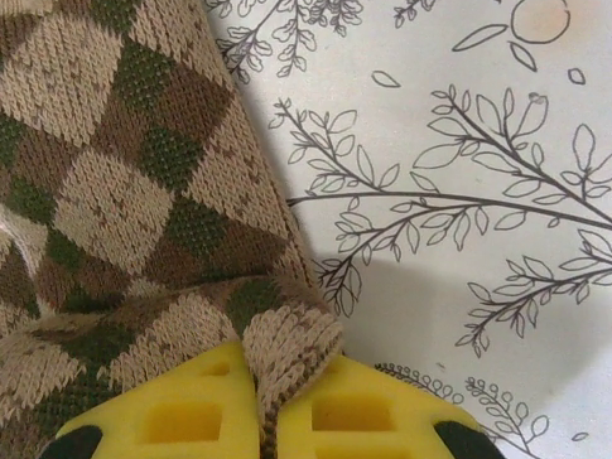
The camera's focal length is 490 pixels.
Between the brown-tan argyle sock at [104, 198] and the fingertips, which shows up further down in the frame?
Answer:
In the frame, the fingertips appear further down.
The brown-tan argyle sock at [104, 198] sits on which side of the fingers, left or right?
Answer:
Hmm, left.
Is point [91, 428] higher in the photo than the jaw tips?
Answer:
No.
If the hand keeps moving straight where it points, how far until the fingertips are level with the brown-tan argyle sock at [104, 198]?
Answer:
Approximately 1.0 inches.
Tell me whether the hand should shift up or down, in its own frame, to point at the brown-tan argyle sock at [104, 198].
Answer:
Go up.
